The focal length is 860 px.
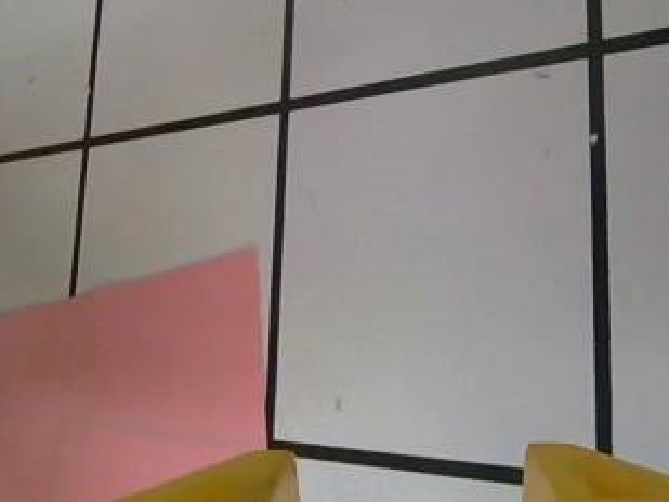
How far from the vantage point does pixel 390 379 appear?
226 millimetres

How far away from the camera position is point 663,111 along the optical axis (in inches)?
7.34

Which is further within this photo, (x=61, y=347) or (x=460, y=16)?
(x=61, y=347)

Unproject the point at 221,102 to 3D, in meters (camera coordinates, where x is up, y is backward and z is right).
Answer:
(0.049, -0.279, -0.036)

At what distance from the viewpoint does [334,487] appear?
23.4 cm

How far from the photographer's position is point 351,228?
9.42 inches

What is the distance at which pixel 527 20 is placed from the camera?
0.690 feet

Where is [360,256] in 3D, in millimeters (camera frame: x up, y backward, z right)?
(-1, -236, 7)

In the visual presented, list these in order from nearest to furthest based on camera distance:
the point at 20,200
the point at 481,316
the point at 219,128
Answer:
the point at 481,316, the point at 219,128, the point at 20,200

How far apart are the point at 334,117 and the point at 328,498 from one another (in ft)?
0.346

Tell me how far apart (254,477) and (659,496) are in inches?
1.47

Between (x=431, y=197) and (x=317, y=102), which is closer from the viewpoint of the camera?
(x=431, y=197)

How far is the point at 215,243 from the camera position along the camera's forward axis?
0.273 m

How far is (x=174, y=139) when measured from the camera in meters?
0.291

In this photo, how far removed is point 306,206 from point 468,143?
0.056 meters

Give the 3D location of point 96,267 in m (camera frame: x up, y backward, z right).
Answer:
(-0.005, -0.311, -0.084)

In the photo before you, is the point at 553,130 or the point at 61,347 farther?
the point at 61,347

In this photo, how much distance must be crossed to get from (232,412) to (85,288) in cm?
8.6

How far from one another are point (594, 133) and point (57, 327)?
0.693ft

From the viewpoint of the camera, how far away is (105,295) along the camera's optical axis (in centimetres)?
30.5

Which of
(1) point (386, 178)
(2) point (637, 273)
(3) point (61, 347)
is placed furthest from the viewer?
(3) point (61, 347)

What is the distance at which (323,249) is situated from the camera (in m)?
0.245

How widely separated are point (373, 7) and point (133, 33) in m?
0.111
